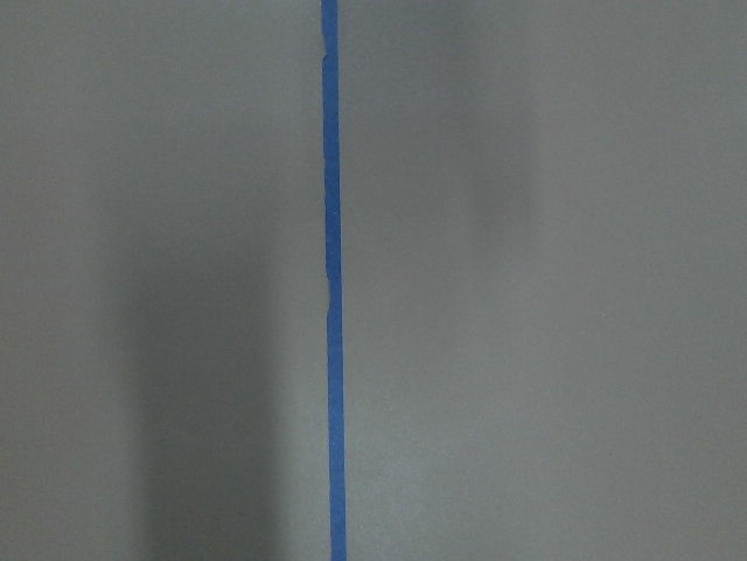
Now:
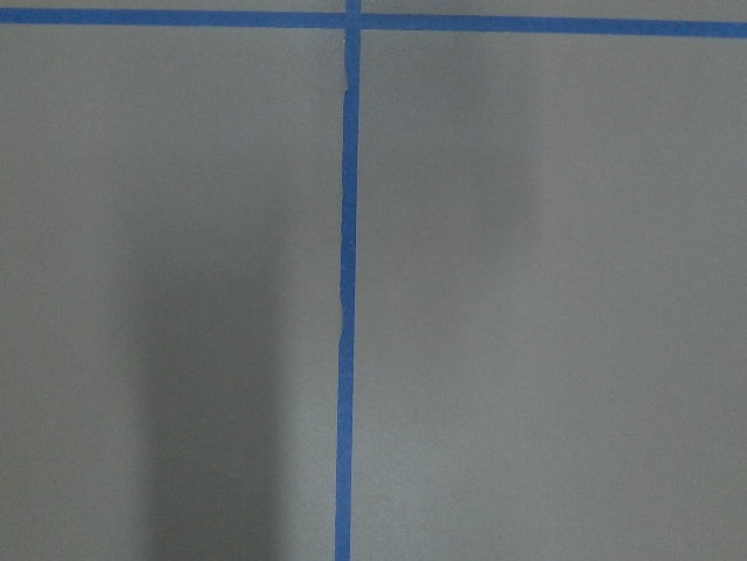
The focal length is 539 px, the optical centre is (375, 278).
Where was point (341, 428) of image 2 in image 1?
[332, 421]
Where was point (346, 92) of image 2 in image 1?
[325, 59]
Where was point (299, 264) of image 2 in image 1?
[280, 247]
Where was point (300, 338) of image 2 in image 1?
[284, 326]
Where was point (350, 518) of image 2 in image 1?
[345, 517]
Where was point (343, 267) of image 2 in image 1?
[328, 248]
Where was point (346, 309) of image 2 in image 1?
[332, 293]
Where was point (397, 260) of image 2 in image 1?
[386, 239]
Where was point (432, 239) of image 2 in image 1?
[423, 215]
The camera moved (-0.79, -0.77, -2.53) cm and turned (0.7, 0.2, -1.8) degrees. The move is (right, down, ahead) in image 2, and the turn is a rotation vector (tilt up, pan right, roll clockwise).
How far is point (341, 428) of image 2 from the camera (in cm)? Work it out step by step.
Same point in image 1: (332, 421)
Lens distortion: small
With the camera's turn undone = (332, 421) rotated by (-0.7, -0.2, 1.8) degrees = (325, 427)
Parallax in x = 325 − 341 = -16 px
Pixels from centre = 325 − 375 = -50 px
Depth = (focal length × move right − pixels from centre × move ahead) ÷ parallax = (539 × (-0.79) − (-50) × (-2.53)) ÷ (-16) = (-425.81 − 126.5) ÷ (-16) = -552.31 ÷ (-16) = 34.5 cm
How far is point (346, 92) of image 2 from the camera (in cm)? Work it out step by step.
Same point in image 1: (325, 59)
Lens distortion: small
With the camera's turn undone = (325, 59) rotated by (-0.7, -0.2, 1.8) degrees = (330, 65)
Parallax in y = 65 − 92 = -27 px
Pixels from centre = 65 − 278 = -213 px
Depth = (focal length × move down − pixels from centre × move ahead) ÷ parallax = (539 × (-0.77) − (-213) × (-2.53)) ÷ (-27) = (-415.03 − 538.89) ÷ (-27) = -953.92 ÷ (-27) = 35.3 cm
